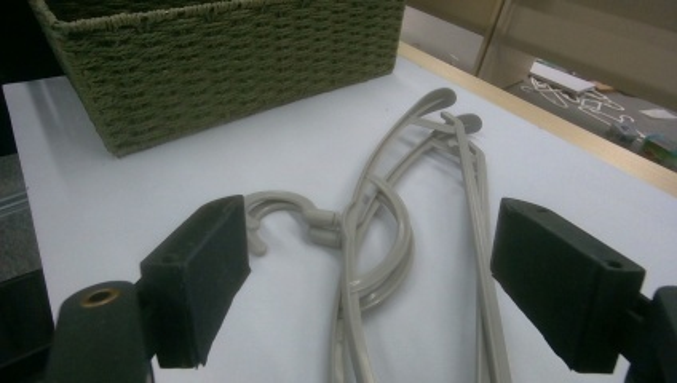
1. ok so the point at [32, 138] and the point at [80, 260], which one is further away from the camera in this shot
The point at [32, 138].
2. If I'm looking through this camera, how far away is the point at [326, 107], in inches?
16.6 inches.
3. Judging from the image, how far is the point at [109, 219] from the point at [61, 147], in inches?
4.7 inches.
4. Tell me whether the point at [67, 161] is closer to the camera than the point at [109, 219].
No.
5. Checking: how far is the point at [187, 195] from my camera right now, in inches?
11.7 inches.
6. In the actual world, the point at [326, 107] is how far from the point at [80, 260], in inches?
11.3 inches.
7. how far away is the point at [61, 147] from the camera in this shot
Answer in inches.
13.0 inches.
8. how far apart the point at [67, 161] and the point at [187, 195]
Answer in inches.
4.9 inches.
